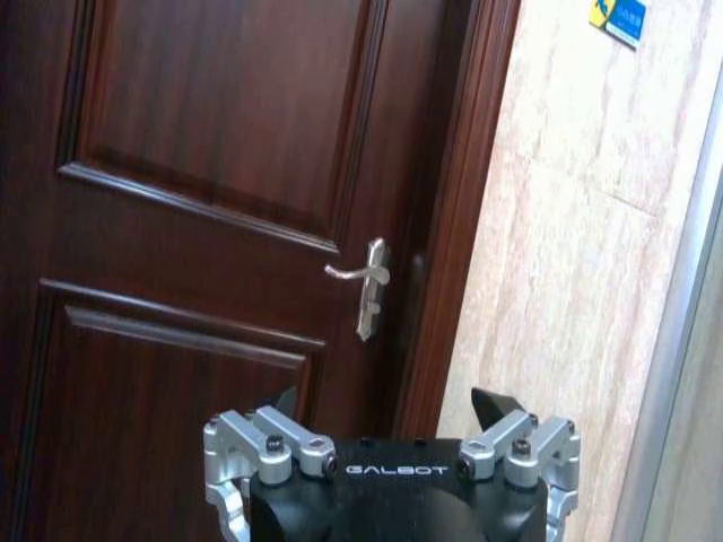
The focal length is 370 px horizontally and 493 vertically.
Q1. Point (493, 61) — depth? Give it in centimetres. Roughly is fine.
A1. About 61 centimetres from the camera.

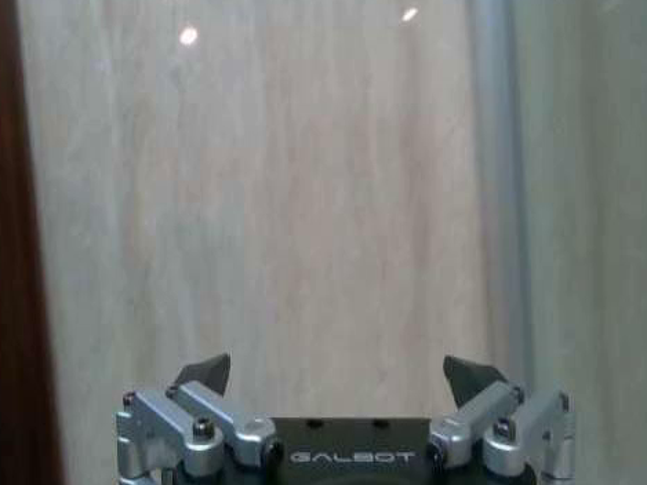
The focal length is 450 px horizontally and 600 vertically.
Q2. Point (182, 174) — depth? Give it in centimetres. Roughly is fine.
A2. About 50 centimetres from the camera.

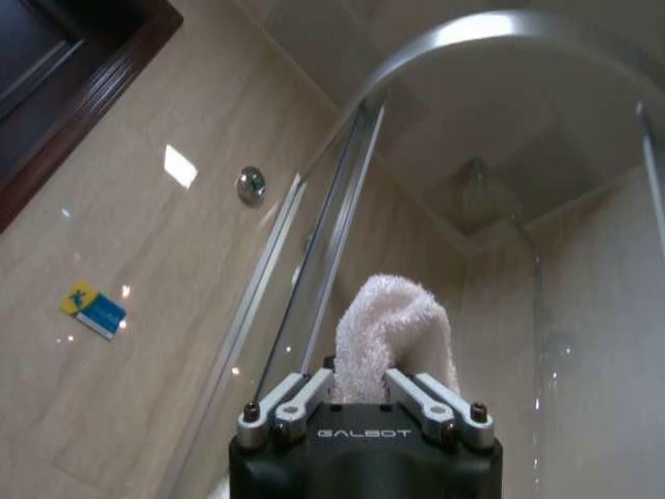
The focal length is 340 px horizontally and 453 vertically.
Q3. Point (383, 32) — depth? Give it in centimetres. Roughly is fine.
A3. About 114 centimetres from the camera.

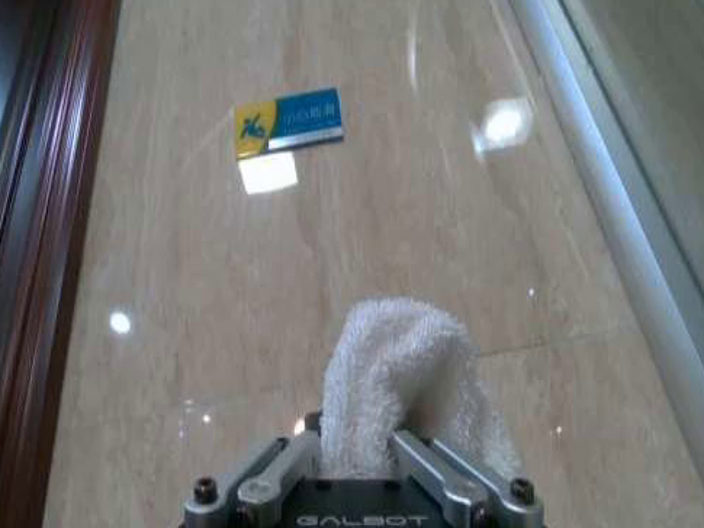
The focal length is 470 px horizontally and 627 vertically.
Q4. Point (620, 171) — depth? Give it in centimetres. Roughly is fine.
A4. About 42 centimetres from the camera.

